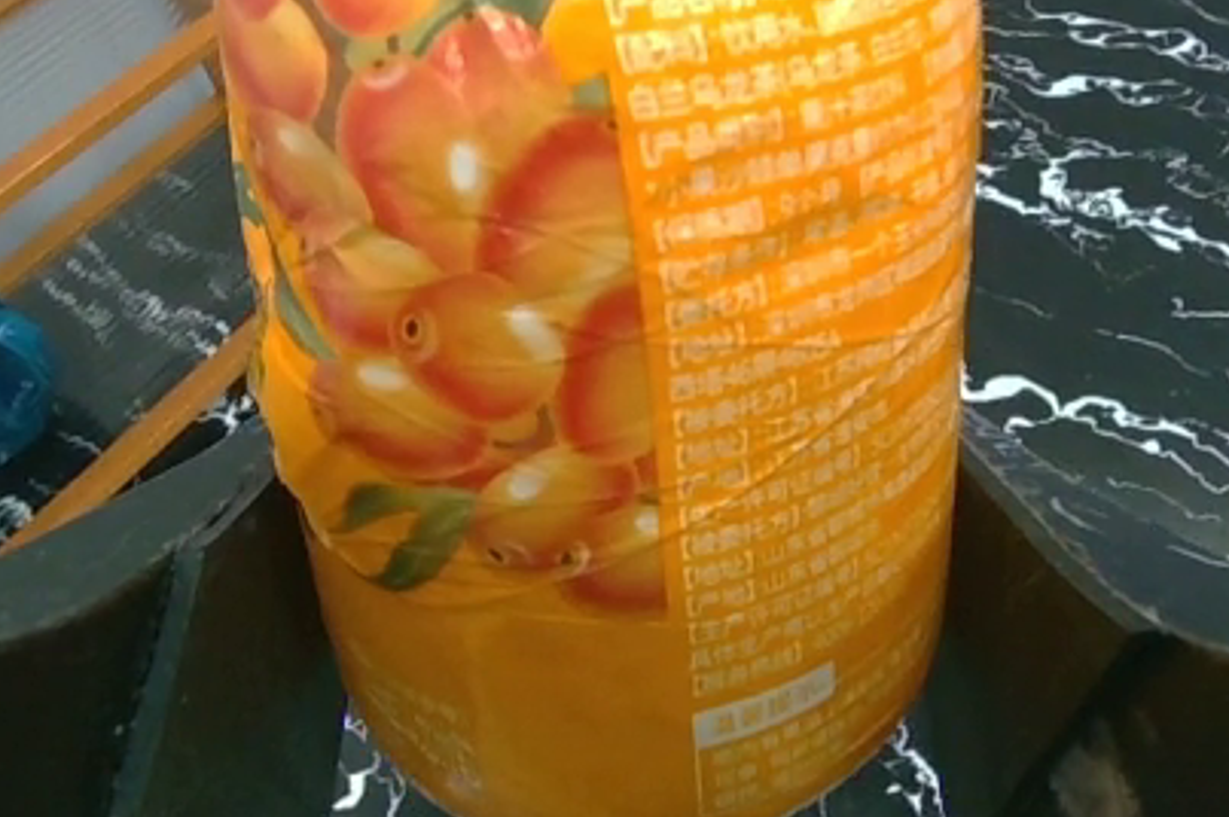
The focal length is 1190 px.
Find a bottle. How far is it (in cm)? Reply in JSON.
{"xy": [602, 41], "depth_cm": 7.0}
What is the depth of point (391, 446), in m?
0.08
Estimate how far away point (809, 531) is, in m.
0.09
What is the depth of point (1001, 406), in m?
0.56
